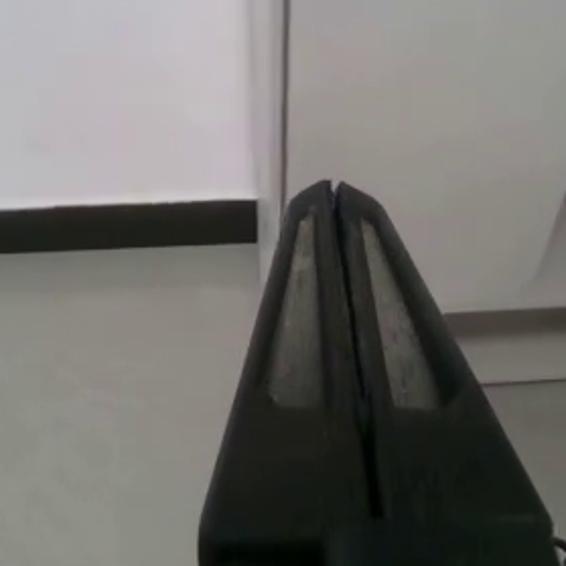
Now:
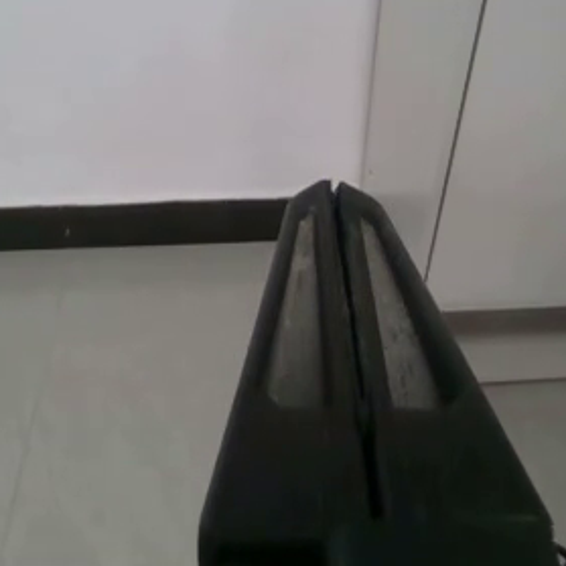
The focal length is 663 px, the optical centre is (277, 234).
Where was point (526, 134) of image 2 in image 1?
[359, 137]
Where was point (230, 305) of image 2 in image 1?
[115, 313]
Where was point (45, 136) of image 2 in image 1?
out of view
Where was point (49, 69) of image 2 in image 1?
out of view
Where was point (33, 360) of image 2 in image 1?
out of view
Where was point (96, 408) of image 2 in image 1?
out of view
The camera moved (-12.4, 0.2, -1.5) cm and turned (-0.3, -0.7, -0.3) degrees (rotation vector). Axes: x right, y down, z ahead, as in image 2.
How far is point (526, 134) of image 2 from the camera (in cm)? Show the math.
Match in image 1: (359, 137)
Lens distortion: small
Without the rotation = (359, 137) rotated by (0.3, 0.7, 0.3) degrees = (368, 134)
Disparity in x = 368 - 526 = -158 px
Pixels from centre = 368 - 277 = 91 px
Depth = (focal length * move right - pixels from centre * move ahead) / disparity = (663 * (-12.4) - 91 * (-1.5)) / (-158) = (-8221.2 - (-136.5)) / (-158) = -8084.7 / (-158) = 51.2 cm
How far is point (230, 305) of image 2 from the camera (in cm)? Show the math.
Match in image 1: (115, 313)
Lens distortion: small
Without the rotation = (115, 313) rotated by (0.3, 0.7, 0.3) degrees = (123, 308)
Disparity in x = 123 - 230 = -107 px
Pixels from centre = 123 - 277 = -154 px
Depth = (focal length * move right - pixels from centre * move ahead) / disparity = (663 * (-12.4) - (-154) * (-1.5)) / (-107) = (-8221.2 - 231) / (-107) = -8452.2 / (-107) = 79.0 cm
